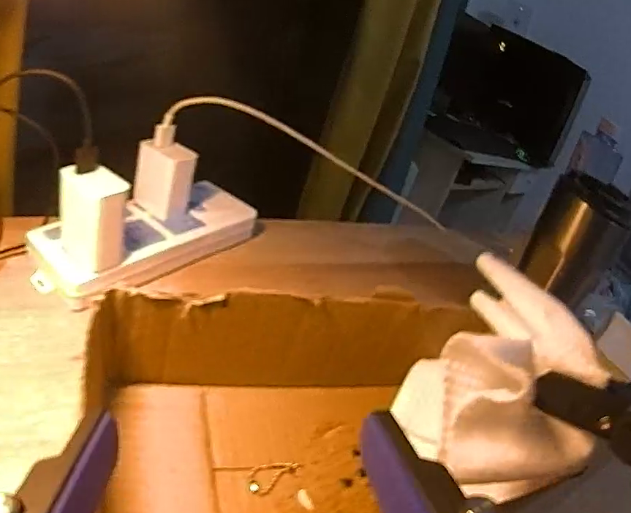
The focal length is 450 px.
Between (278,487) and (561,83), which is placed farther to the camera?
(561,83)

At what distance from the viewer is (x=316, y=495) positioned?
0.212 m

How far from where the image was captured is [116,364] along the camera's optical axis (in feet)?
0.706

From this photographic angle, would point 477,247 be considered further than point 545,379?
Yes

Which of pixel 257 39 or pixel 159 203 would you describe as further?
pixel 257 39

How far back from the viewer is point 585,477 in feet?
0.937

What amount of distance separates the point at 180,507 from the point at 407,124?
0.996 m

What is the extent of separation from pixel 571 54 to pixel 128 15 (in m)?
1.857

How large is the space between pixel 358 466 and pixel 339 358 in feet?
0.217

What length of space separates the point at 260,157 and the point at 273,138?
5.3 cm

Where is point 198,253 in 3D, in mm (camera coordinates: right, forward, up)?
(-93, 350, 3)

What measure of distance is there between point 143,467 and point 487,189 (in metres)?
1.481

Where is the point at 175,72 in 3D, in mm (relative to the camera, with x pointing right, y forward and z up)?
(-237, 729, 336)

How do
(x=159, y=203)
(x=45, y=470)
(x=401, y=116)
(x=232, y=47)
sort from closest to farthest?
(x=45, y=470) < (x=159, y=203) < (x=232, y=47) < (x=401, y=116)

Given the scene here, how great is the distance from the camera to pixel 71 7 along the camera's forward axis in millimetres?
529

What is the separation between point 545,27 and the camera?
163.2cm

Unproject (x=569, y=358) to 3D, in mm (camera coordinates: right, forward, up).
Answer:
(117, 175, -41)

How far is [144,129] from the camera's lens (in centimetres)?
74.9

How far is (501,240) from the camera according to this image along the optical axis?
24.90 inches

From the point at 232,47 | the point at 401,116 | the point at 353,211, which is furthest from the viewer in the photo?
the point at 353,211

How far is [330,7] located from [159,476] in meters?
0.900

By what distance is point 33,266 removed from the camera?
28.1 cm

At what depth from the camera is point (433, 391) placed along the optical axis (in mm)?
235
